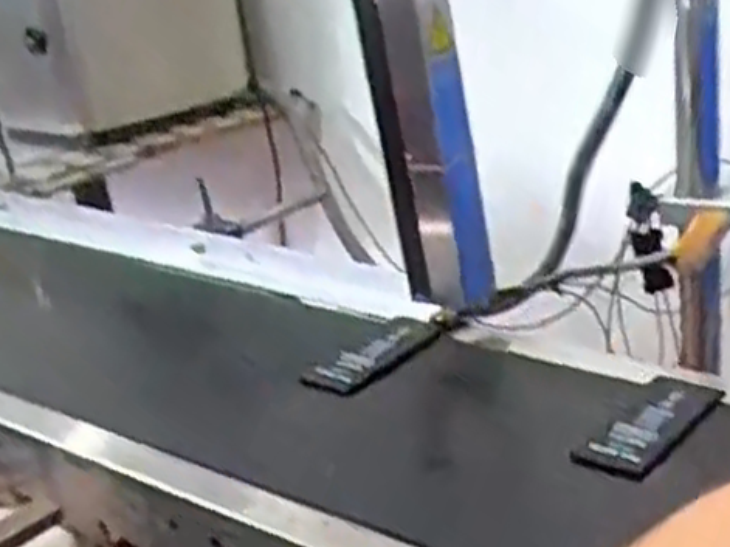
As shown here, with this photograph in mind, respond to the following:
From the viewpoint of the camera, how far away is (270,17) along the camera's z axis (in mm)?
1582

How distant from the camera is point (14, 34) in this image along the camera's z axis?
1.451 metres

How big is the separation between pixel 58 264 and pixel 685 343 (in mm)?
677

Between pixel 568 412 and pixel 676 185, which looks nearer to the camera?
pixel 568 412

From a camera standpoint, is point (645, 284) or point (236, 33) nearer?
point (645, 284)

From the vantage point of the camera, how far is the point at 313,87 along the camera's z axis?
167.1cm

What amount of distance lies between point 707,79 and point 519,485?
0.370 meters

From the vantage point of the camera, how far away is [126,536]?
1504 mm

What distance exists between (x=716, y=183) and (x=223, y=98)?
83.3 cm

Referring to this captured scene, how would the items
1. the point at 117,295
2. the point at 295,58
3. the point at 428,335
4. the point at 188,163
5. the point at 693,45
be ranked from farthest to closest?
the point at 295,58
the point at 188,163
the point at 117,295
the point at 693,45
the point at 428,335

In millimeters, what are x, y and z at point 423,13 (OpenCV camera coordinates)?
(34, -150, 648)

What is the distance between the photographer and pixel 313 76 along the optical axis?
1.668m

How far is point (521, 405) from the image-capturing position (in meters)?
0.756

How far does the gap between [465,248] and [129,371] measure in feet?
2.415

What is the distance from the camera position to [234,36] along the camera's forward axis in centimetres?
155.2

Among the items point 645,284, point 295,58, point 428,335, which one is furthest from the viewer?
point 295,58

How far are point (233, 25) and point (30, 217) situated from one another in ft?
1.489

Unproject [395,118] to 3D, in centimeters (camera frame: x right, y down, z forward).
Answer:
(1.9, -9.5, 68.7)

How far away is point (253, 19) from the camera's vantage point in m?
1.559

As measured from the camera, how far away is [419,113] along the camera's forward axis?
2.249 feet

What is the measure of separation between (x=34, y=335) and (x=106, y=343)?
0.270 feet

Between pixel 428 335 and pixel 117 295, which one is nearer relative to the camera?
pixel 428 335

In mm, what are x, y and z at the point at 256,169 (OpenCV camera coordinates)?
(-148, -143, 1567)
